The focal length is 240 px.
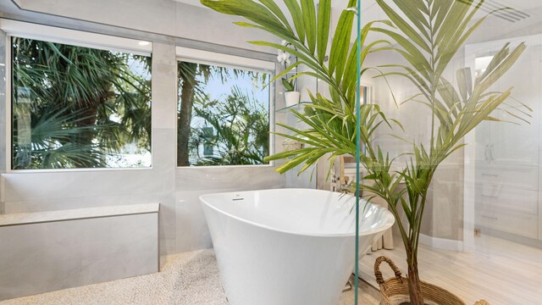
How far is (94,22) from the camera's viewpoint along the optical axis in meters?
2.09

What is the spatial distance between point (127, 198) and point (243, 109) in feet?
4.95

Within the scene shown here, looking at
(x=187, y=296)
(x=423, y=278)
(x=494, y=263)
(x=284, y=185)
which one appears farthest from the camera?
(x=284, y=185)

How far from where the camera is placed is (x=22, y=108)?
203 centimetres

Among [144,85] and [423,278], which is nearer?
[423,278]

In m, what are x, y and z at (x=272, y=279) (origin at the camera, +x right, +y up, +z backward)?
(0.01, -0.64, -1.21)

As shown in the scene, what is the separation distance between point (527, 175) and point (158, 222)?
2322mm

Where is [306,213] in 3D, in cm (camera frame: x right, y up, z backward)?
(31, -53, -211)

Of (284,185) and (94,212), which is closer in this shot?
(94,212)

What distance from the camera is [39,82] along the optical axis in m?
2.09

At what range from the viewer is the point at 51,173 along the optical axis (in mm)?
2027

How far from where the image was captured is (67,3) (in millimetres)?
2020

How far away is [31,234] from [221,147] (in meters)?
1.66

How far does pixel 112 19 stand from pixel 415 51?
2.50m

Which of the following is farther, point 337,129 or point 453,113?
point 337,129

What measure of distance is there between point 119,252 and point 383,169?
207 cm

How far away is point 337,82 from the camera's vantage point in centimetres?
89

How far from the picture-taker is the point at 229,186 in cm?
264

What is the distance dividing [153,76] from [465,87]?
2421mm

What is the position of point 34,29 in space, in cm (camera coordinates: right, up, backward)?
(-194, 101, -196)

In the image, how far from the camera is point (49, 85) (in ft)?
6.94

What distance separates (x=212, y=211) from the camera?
152 centimetres

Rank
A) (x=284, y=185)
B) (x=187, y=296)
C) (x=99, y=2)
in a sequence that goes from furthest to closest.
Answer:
(x=284, y=185), (x=99, y=2), (x=187, y=296)
